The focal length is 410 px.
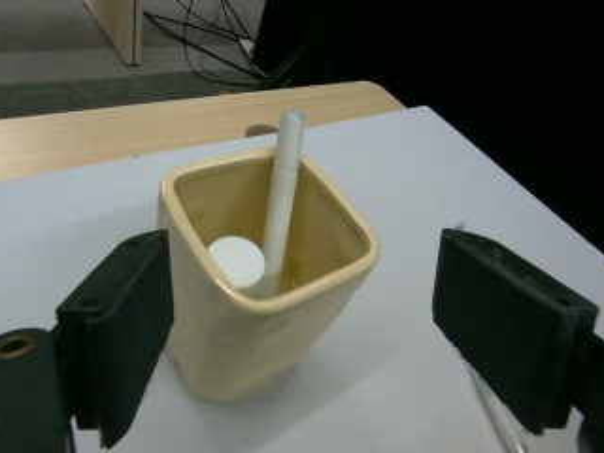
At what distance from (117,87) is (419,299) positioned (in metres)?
1.517

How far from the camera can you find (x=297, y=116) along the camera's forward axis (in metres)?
0.201

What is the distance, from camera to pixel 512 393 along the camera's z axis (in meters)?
0.079

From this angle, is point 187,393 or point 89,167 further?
point 89,167

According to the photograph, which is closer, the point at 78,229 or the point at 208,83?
the point at 78,229

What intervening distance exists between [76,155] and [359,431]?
0.310m

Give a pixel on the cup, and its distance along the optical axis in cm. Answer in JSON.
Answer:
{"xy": [250, 331], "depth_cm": 15.6}

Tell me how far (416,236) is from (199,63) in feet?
5.505

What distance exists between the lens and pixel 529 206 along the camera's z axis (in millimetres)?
475

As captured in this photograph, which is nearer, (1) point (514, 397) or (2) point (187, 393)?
(1) point (514, 397)

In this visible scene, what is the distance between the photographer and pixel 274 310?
151 millimetres

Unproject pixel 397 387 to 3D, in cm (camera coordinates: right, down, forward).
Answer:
(6.2, 10.6, 27.4)

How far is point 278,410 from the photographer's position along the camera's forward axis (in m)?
0.239

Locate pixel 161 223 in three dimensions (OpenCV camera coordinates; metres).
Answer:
(-0.063, -0.001, 0.178)

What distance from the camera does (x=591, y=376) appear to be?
69 mm

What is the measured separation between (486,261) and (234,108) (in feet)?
1.390

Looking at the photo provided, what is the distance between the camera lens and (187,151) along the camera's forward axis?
363 mm

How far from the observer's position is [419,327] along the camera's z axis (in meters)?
0.314

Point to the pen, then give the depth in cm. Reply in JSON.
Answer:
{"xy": [284, 199], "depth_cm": 20.7}
